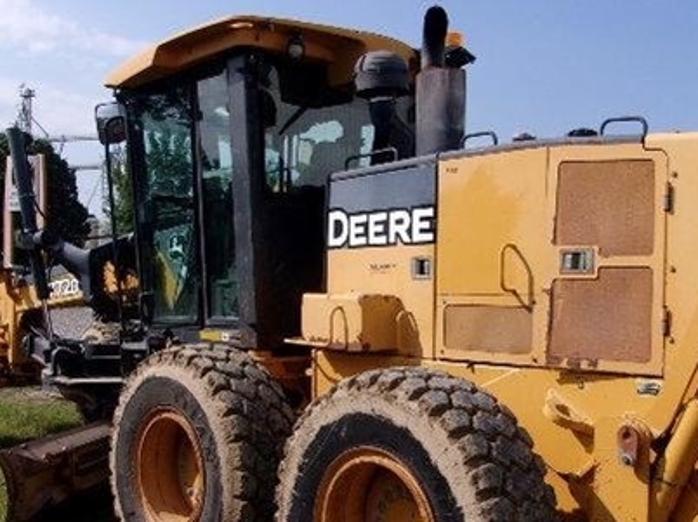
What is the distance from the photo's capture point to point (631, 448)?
3.57 meters

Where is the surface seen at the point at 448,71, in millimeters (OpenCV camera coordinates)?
(549, -1037, 5122)

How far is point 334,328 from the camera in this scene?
15.9ft

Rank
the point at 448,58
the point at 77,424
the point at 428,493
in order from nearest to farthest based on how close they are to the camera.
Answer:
the point at 428,493, the point at 448,58, the point at 77,424

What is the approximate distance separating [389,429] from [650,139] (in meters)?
1.65

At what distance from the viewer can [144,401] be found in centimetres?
541

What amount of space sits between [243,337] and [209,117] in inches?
56.2

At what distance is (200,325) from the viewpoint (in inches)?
240

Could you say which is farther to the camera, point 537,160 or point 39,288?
point 39,288

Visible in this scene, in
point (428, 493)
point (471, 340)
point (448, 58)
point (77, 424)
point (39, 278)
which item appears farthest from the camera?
point (77, 424)

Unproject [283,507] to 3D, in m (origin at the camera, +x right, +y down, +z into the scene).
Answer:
(-0.30, 1.14, 4.24)

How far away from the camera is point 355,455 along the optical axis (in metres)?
4.00

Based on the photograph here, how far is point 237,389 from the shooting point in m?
4.94

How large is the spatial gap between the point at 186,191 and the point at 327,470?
2.68m

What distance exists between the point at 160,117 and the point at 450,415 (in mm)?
3562

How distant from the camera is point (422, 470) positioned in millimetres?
3681

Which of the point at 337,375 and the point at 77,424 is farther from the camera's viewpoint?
the point at 77,424

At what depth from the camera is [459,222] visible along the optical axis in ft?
14.9

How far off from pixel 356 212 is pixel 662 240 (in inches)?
72.1

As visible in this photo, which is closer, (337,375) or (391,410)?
(391,410)

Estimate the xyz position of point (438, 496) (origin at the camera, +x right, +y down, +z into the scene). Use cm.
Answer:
(35, 93, 361)

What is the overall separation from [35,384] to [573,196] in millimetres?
6857

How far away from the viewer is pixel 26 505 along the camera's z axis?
5832mm
